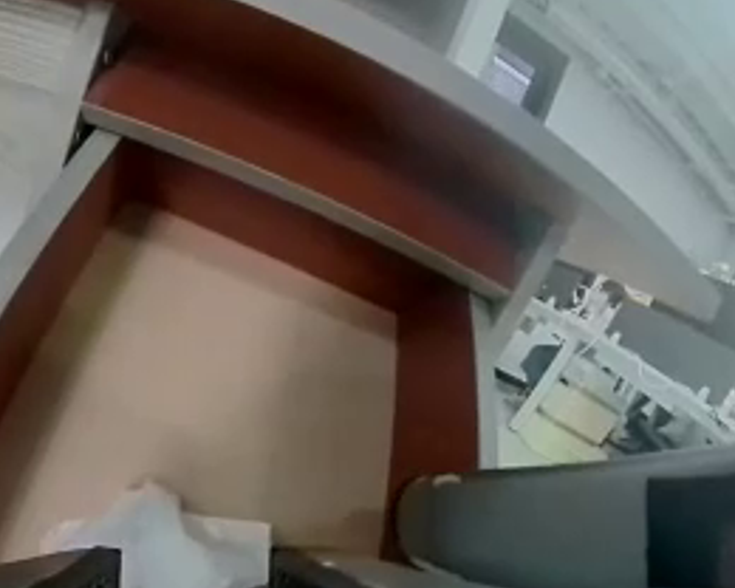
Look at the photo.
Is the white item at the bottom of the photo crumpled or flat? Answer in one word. Crumpled
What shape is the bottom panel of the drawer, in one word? Rectangular
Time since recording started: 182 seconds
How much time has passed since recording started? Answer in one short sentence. 182 seconds have passed since recording started.
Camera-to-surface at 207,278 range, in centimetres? 20.3
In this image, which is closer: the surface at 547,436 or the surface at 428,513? surface at 428,513
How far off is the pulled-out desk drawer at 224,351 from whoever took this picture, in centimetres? 18.7
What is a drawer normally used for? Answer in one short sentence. It is used for storing things.
